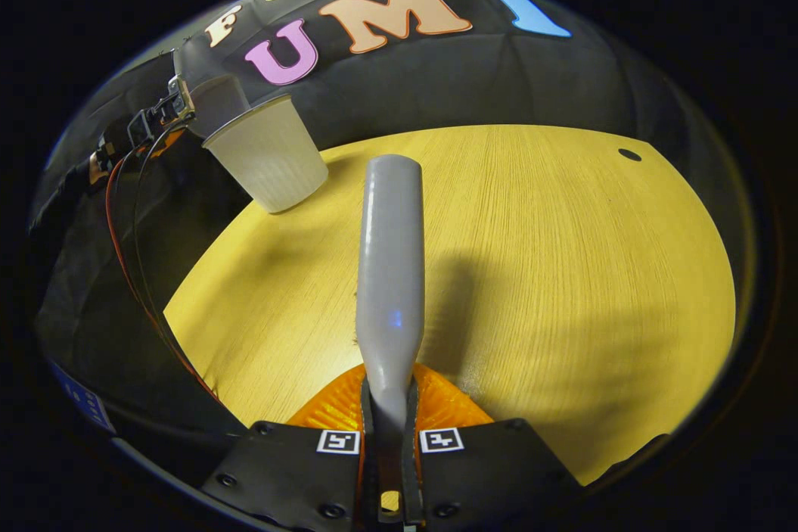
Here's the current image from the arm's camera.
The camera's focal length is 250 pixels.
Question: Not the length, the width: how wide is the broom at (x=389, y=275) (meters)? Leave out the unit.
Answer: 0.029

